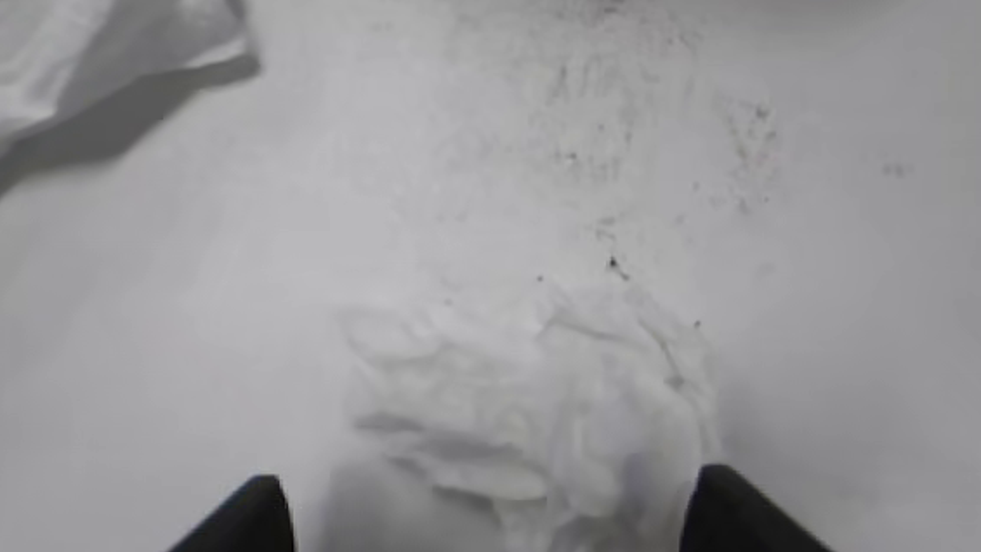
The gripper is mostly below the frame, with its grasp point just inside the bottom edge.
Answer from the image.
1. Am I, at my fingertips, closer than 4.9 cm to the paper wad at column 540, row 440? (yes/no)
yes
